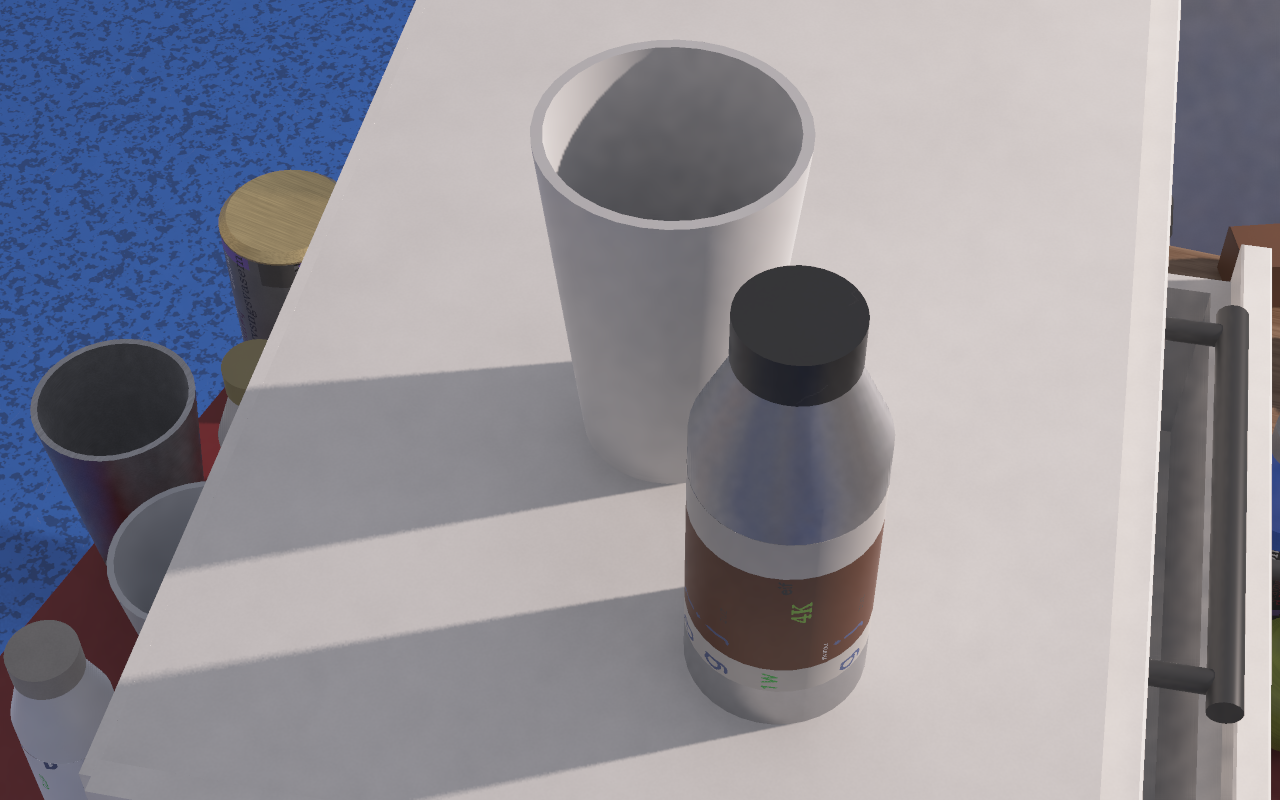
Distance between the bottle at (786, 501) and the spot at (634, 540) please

About 11.1 centimetres apart.

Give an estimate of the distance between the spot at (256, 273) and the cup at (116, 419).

It comes to 9.7 centimetres.

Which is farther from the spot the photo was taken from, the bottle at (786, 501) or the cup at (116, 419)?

Farther: the cup

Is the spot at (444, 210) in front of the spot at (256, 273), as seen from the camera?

Yes

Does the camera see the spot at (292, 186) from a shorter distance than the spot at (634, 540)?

No

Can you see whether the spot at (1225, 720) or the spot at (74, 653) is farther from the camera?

Farther: the spot at (74, 653)

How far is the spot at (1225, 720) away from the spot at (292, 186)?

It comes to 57.3 centimetres.

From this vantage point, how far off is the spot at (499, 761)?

The depth is 51.9 centimetres.

